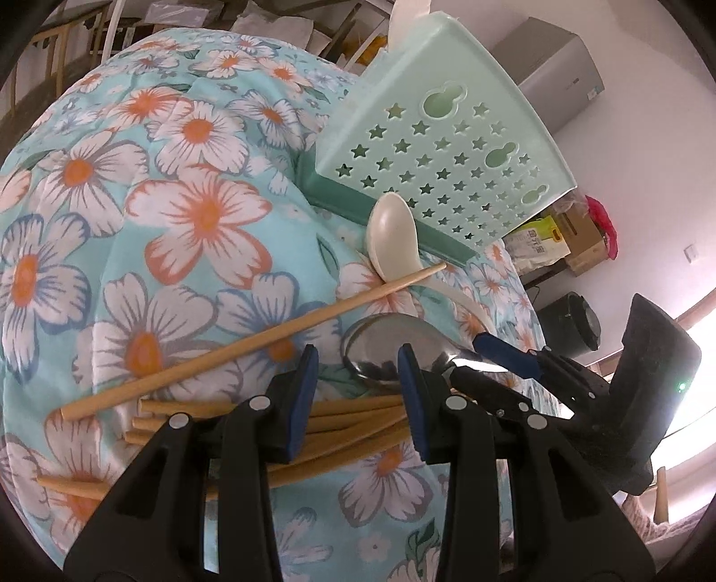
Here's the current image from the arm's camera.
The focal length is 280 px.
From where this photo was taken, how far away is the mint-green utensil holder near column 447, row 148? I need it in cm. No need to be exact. 15cm
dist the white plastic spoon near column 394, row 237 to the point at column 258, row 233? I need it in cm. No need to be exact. 8cm
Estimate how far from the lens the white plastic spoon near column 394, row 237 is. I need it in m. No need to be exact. 0.17m
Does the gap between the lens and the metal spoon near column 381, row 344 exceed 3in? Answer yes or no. yes
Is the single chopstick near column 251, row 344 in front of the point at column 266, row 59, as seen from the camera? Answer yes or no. yes
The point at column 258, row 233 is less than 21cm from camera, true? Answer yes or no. yes
